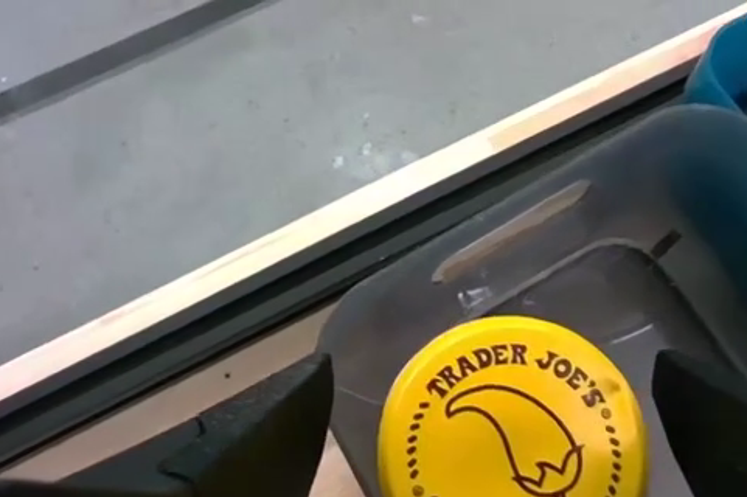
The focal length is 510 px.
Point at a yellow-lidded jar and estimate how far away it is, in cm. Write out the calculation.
Position in the image: (514, 443)
Endpoints: (379, 437), (645, 437)
Size in pixels = 645 - 379 = 266 px
Physical size: about 4.7 cm
Depth = focal length * physical size / size in pixels = 510 * 4.7 / 266 = 9.0 cm
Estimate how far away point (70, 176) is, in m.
1.201
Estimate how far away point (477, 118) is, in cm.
115.5
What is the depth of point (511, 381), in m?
0.091
